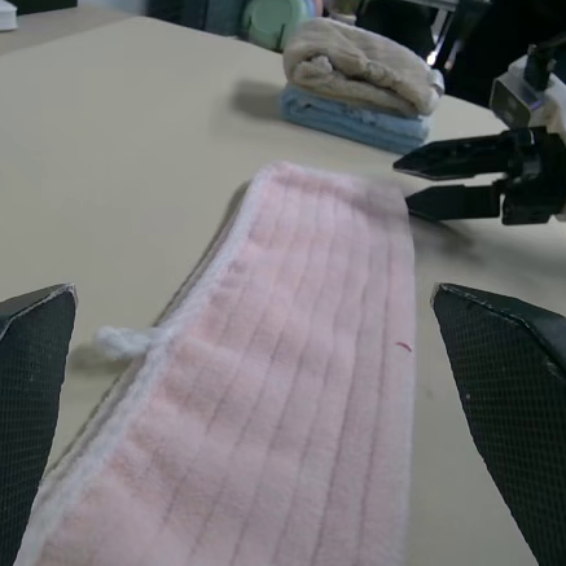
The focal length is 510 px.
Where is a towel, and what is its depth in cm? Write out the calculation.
Pixel: (341, 61)
Endpoints: (288, 44), (441, 95)
Size in pixels = √((441 − 288)² + (95 − 44)²) = 161 px
True size ≈ 15.7 cm
Distance = focal length × true size / size in pixels = 510 × 15.7 / 161 = 49.7 cm
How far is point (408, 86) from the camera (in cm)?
48.7
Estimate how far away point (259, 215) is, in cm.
34.5
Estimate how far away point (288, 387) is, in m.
0.226
